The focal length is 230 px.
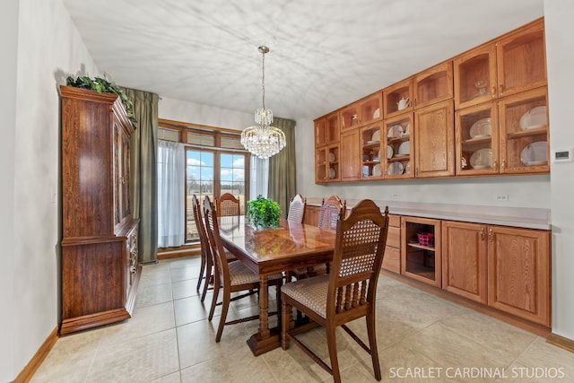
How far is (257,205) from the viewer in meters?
2.46

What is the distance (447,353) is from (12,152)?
10.3ft

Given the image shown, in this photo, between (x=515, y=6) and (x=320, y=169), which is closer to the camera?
(x=515, y=6)

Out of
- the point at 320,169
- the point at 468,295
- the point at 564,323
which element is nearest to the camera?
the point at 564,323

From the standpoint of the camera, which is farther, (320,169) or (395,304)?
(320,169)

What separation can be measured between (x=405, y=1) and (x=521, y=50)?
4.74 feet

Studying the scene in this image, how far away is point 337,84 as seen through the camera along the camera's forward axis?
3377 mm

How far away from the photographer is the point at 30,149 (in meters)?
1.55

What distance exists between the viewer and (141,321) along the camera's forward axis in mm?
2082

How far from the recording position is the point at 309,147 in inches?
200

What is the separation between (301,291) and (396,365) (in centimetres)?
80

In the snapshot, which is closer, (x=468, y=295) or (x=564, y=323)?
(x=564, y=323)

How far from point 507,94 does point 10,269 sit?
13.6ft

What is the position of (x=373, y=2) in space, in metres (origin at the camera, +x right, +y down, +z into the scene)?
(0.71, -1.55, 1.91)

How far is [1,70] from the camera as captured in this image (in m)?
1.39

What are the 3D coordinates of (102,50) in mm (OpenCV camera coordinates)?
(-2022, -1545, 2564)

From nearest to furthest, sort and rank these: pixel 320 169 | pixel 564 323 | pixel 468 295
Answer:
pixel 564 323 → pixel 468 295 → pixel 320 169

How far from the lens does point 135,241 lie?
2934 mm

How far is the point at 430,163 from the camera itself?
2.93m

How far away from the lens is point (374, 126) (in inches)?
144

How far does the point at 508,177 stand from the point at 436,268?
49.7 inches

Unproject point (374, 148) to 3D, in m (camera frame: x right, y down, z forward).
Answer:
(1.44, -0.71, 3.84)

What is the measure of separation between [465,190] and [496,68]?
1336 millimetres
